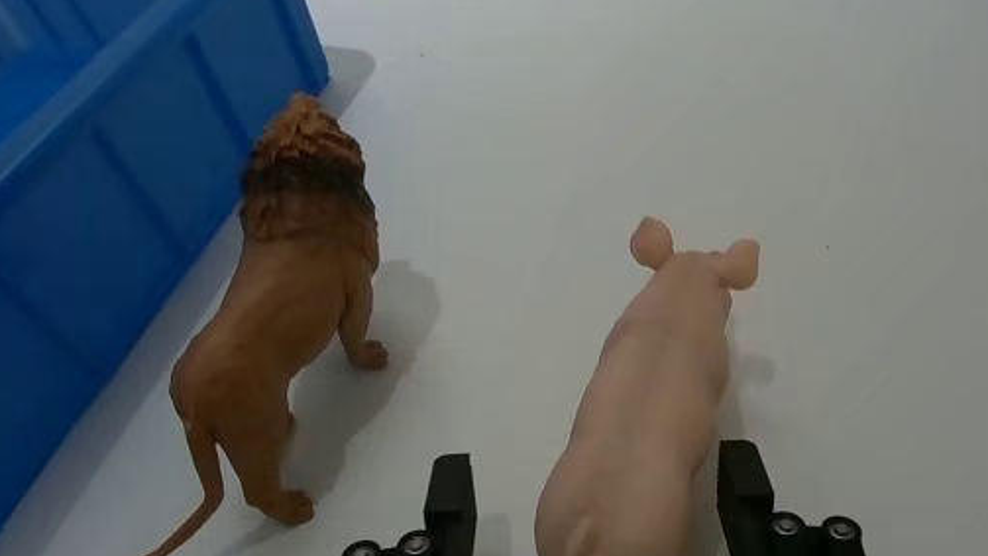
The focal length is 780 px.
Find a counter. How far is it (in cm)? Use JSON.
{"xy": [971, 63], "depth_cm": 29.3}
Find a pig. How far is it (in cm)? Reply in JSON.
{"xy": [657, 376], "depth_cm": 16.5}
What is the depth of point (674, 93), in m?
0.297
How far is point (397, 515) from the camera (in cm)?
19.4
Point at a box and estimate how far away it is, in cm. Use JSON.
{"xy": [136, 101], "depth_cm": 21.8}
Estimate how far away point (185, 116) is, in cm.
24.0
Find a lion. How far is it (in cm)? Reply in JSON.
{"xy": [293, 307], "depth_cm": 18.1}
